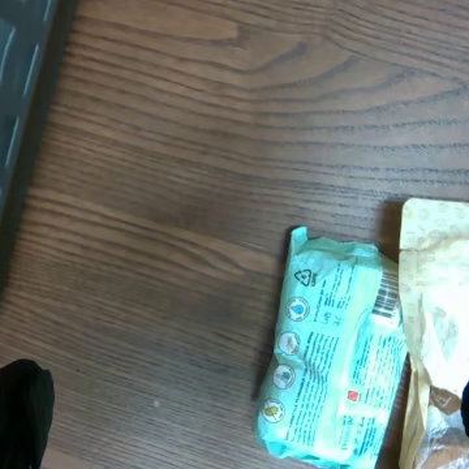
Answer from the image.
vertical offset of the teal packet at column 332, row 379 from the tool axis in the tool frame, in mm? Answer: Down: 97mm
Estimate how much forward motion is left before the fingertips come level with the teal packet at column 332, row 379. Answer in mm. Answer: 99mm
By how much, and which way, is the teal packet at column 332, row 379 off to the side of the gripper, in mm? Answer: Right: 44mm
